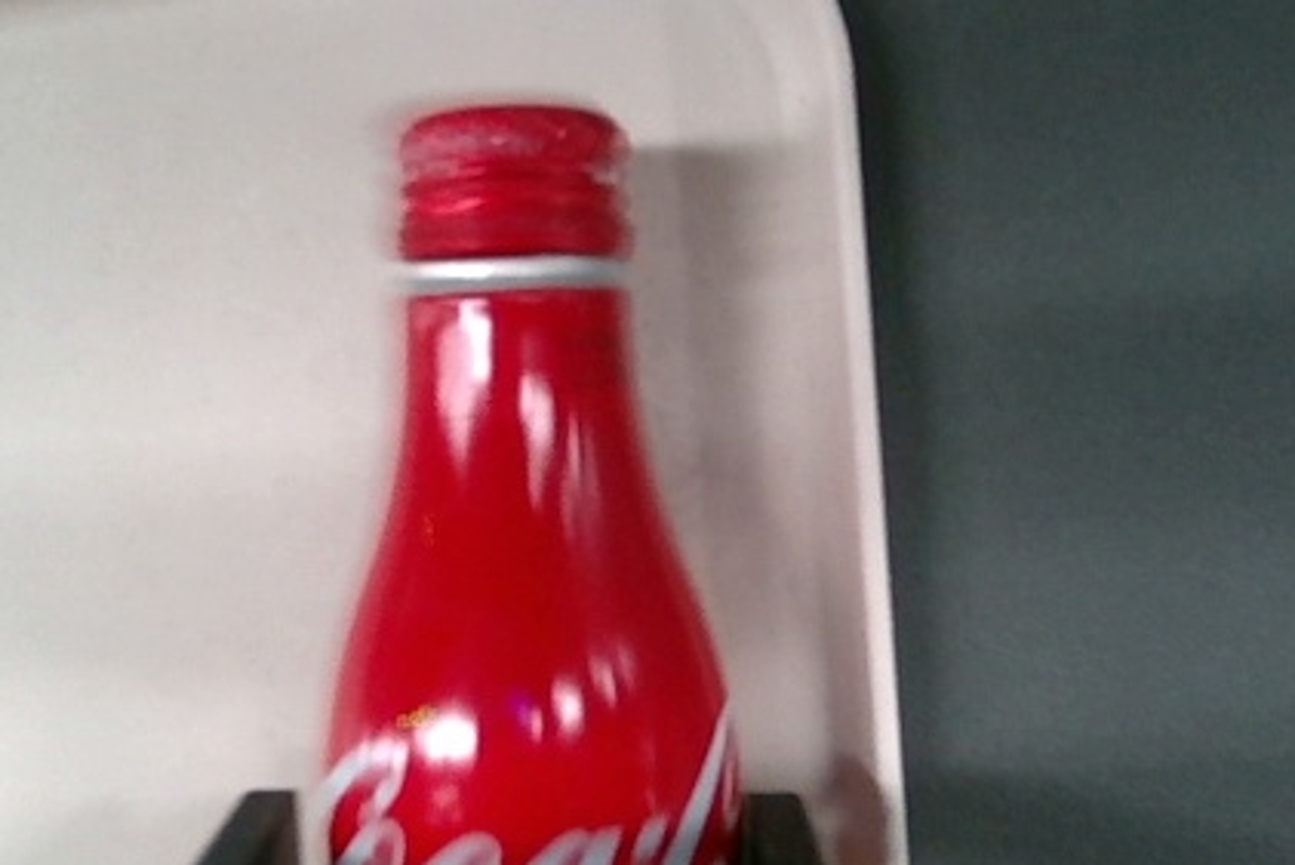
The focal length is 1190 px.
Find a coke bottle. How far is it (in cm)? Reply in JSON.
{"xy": [533, 715], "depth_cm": 12.0}
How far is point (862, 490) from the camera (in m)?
0.165
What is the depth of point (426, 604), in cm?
12.7
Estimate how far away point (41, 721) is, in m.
0.190
